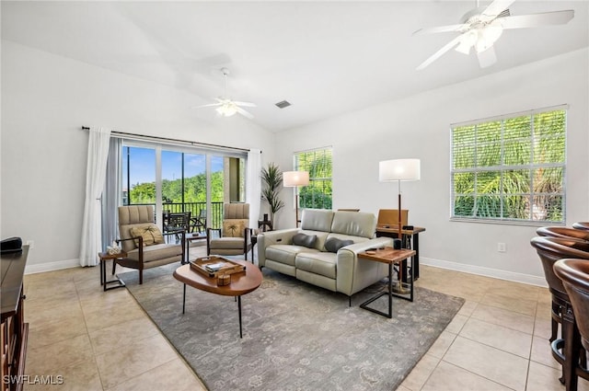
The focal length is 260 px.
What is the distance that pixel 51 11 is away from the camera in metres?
3.12

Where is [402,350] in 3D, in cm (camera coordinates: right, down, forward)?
(83, 119, 196)

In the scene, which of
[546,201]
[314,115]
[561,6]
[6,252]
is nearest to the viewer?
[6,252]

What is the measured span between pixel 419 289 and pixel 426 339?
1.16m

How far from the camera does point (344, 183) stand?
17.2 feet

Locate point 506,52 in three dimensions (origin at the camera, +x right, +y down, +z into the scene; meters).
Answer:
(2.59, -1.74, 3.12)

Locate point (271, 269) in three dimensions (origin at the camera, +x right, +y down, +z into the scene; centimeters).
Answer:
(-34, 106, 369)

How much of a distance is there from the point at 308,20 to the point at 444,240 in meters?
3.66

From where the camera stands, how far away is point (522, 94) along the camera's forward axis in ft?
11.0

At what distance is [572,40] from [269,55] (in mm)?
3601

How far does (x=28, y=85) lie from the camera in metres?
3.71

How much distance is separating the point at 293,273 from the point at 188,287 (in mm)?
1360

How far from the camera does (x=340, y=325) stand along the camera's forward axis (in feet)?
7.65

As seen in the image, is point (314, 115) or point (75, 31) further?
point (314, 115)

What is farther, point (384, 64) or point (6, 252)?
point (384, 64)

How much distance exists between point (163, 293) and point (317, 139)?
4.21 m

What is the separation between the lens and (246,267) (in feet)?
8.75

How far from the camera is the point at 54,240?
3951 millimetres

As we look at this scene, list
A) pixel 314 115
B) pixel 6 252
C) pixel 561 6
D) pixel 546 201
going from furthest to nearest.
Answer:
pixel 314 115 > pixel 546 201 > pixel 561 6 > pixel 6 252

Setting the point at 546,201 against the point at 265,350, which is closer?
the point at 265,350

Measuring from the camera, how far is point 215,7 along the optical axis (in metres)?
2.94

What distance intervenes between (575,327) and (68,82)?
20.5ft

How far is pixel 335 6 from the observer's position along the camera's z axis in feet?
9.04
